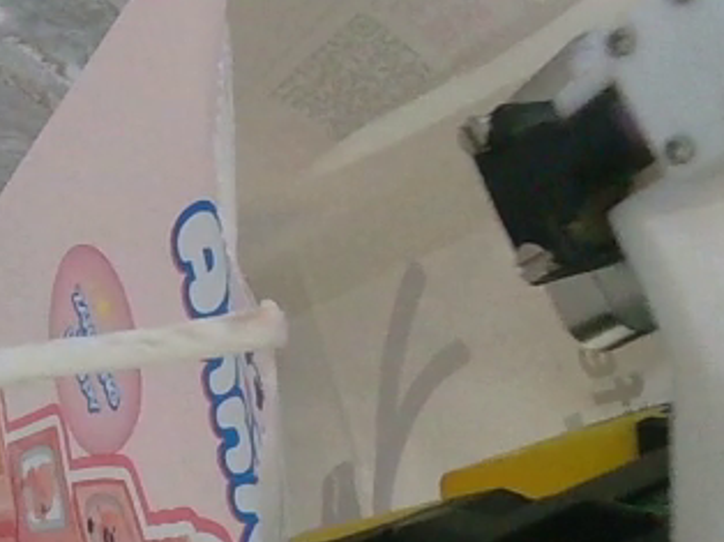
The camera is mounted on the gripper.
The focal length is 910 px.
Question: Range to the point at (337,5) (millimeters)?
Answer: 160 millimeters.

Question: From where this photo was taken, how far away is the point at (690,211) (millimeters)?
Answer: 113 millimeters.

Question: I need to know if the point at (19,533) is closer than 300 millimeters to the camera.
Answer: Yes.

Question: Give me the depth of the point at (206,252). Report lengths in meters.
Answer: 0.113 meters.

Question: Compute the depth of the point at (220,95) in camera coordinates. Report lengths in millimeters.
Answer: 115 millimeters.

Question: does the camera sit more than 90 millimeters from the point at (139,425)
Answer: Yes.

